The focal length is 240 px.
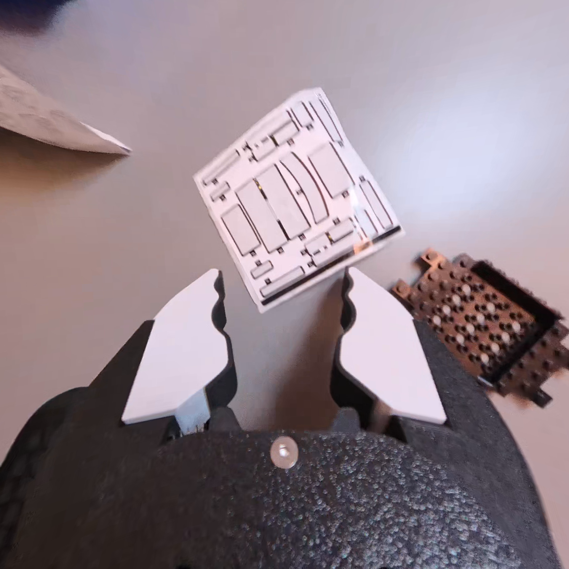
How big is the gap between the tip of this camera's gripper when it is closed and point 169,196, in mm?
103

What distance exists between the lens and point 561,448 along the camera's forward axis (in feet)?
0.424

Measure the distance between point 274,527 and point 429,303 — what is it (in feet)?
0.424

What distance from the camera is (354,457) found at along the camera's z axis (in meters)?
0.049

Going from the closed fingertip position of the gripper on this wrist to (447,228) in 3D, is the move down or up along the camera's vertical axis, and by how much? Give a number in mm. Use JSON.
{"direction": "up", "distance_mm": 25}

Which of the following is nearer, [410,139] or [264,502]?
[264,502]

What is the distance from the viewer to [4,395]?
192 mm

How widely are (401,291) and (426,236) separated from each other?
37 millimetres

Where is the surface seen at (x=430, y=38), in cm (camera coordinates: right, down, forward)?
(8.8, -14.8, 14.4)

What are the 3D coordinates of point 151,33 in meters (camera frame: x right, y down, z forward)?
(-0.098, -0.185, 0.176)

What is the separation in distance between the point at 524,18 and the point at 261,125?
0.159 metres

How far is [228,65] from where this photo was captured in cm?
16.5

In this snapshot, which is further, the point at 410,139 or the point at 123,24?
the point at 123,24

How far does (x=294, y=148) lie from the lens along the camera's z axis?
154mm

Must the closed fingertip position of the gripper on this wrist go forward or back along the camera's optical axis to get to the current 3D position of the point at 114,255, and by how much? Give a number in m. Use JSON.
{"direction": "forward", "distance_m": 0.034}

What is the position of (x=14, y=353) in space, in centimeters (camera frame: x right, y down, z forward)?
(-21.6, 5.5, 19.2)

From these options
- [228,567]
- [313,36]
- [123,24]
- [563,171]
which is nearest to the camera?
[228,567]

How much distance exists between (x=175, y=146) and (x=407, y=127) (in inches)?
6.12

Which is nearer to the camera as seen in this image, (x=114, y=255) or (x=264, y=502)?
(x=264, y=502)

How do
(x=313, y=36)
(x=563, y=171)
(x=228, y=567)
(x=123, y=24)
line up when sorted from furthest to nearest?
(x=123, y=24), (x=313, y=36), (x=563, y=171), (x=228, y=567)

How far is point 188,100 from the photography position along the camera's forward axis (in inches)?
6.70

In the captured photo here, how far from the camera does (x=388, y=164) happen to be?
0.147m

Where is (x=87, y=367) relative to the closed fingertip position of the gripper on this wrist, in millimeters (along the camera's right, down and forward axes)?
(-148, 71, 36)

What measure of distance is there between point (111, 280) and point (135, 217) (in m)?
0.050

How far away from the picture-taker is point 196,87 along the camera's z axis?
0.555 ft

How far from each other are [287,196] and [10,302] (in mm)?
238

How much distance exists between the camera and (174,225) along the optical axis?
171 millimetres
